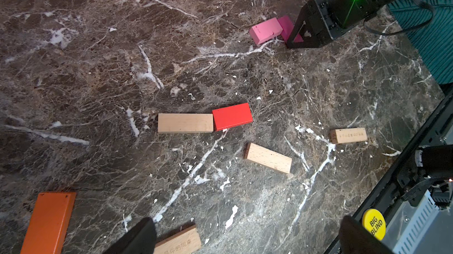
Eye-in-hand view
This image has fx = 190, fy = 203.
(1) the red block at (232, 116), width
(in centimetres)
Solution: I'd put it at 3.1 cm.
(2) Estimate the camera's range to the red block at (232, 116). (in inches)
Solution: I'd estimate 11.5 in.
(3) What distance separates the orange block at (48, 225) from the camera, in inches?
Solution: Looks like 7.8 in.
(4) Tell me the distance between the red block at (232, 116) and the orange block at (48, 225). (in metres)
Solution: Around 0.236 m, point to point.
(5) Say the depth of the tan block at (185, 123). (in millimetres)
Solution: 267 mm.
